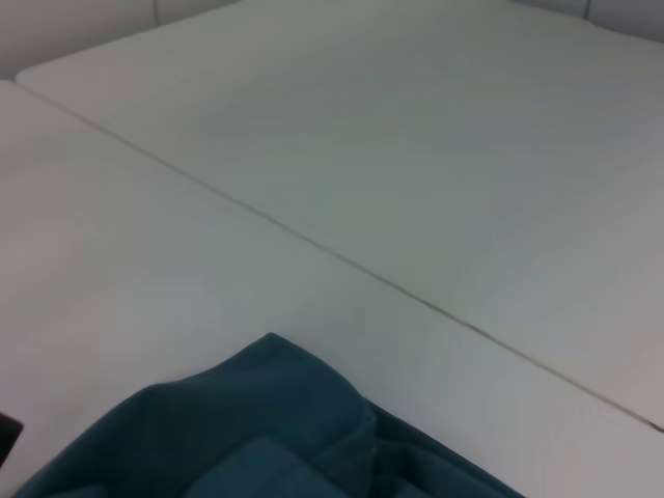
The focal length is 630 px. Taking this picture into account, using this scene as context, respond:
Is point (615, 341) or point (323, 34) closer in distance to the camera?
point (615, 341)

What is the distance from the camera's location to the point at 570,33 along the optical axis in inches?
30.60

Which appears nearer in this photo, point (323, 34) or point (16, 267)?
point (16, 267)

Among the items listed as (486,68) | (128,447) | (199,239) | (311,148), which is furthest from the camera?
(486,68)

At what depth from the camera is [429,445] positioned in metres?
0.305

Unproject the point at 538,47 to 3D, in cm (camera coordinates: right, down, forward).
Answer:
(23.6, -24.0, 74.3)

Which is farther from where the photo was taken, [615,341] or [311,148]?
[311,148]

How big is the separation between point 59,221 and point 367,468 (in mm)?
308

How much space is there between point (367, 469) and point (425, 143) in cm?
34.3

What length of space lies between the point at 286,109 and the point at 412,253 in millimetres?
251

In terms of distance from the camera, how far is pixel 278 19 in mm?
836

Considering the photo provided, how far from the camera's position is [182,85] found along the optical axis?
0.663 metres

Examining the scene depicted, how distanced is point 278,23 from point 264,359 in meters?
0.604

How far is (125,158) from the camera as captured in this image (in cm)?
53.9

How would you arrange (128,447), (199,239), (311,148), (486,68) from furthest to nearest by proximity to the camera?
(486,68) → (311,148) → (199,239) → (128,447)

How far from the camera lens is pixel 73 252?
17.09 inches

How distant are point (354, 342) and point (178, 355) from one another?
3.93 inches

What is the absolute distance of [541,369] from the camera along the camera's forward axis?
1.145 feet

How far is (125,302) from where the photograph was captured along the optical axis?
393 millimetres

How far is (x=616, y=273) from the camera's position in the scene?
415 millimetres

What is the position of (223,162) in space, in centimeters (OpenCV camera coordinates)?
(-9.7, -7.6, 53.3)

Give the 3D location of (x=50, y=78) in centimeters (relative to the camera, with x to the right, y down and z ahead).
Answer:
(-30.8, -18.6, 68.1)

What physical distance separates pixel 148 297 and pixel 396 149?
257 millimetres
